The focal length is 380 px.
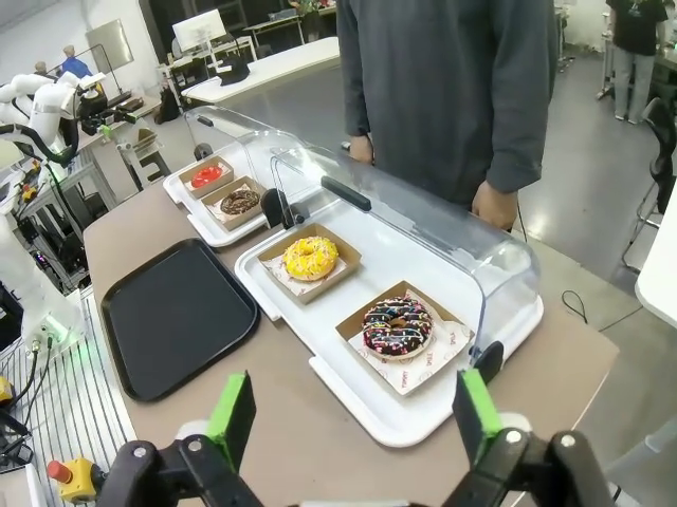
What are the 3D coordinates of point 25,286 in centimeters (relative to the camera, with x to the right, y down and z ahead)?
(-77.2, 6.3, 71.4)

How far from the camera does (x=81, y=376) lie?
2.417 feet

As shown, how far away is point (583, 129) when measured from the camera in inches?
97.40

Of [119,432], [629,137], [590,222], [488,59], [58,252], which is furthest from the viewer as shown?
[629,137]

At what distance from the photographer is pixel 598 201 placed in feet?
6.081

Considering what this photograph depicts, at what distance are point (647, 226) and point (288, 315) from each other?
200.1cm

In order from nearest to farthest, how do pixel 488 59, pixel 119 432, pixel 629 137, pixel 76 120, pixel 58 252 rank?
pixel 488 59
pixel 119 432
pixel 76 120
pixel 58 252
pixel 629 137

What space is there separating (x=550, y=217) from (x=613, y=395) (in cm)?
108.4

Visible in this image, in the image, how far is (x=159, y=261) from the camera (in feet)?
2.517

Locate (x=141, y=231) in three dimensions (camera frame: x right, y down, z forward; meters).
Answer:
(-0.501, -0.075, 0.878)

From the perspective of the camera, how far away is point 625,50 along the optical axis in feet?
6.458

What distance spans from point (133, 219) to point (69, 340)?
1.223 ft

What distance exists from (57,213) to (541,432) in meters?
2.811

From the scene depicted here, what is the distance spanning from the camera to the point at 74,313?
0.863 meters

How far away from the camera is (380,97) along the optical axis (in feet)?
2.291

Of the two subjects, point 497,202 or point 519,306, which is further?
point 497,202

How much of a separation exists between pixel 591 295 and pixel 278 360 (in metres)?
1.414

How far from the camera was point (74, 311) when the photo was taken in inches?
34.21

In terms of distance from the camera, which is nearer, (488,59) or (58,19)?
(488,59)

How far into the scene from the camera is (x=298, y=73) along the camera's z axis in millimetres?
1708

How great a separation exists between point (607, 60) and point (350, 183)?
3613 millimetres

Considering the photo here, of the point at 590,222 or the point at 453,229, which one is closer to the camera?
the point at 453,229

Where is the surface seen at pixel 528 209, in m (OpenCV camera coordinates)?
(1.036, -0.283, 1.907)
